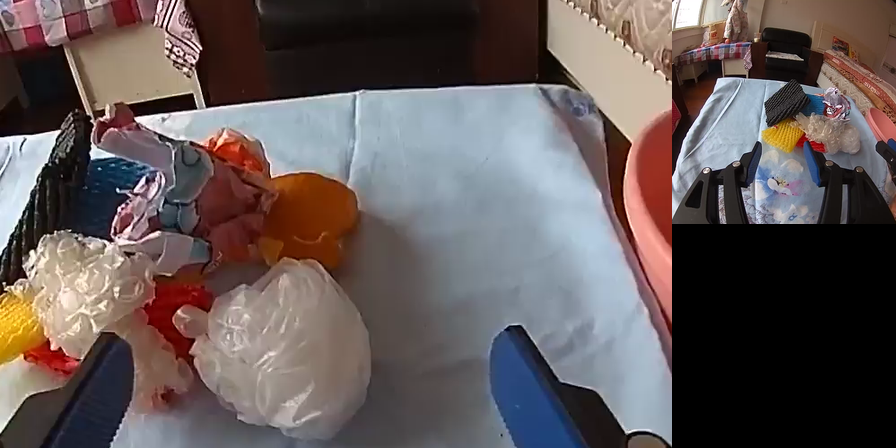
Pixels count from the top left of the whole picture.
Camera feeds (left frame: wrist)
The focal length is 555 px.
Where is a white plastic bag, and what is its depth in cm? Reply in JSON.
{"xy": [282, 360], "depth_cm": 18.0}
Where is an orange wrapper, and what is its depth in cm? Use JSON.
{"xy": [313, 215], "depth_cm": 26.7}
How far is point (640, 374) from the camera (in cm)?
17.6
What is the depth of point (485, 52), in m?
1.37
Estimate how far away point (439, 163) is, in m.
0.33
